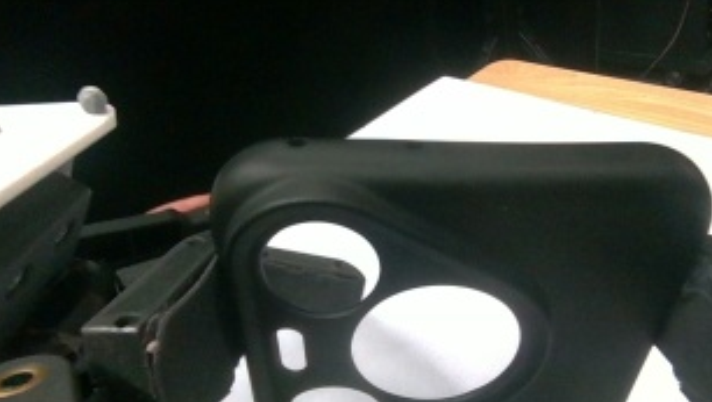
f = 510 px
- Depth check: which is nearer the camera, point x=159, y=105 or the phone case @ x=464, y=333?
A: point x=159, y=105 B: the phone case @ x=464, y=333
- B
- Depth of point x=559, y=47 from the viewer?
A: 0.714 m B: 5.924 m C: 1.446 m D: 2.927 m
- C
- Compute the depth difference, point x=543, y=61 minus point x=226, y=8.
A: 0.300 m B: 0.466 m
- B
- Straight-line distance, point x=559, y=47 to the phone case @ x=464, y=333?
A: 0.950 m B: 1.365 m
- B
